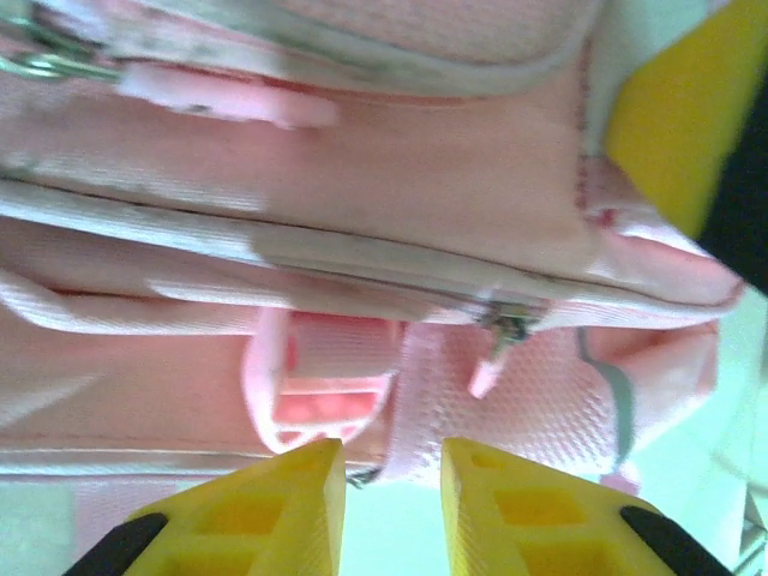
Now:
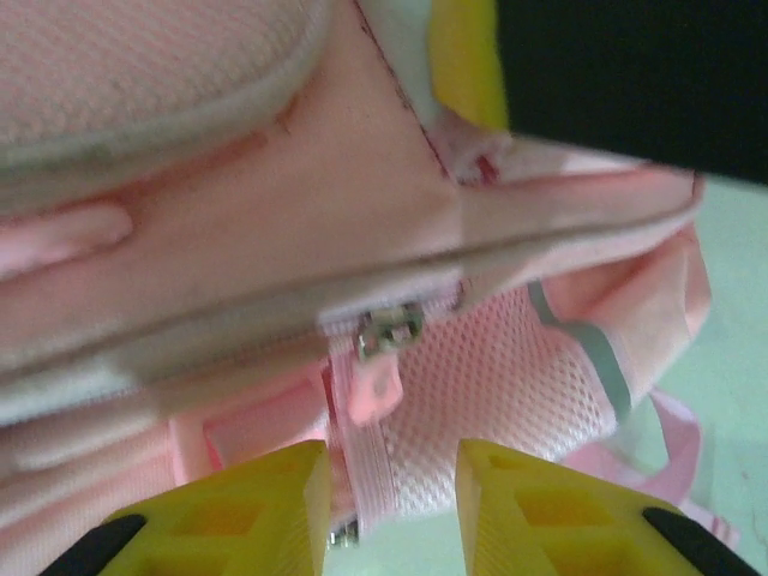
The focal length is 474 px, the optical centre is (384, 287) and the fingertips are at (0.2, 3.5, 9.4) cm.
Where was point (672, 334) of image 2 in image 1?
[678, 406]
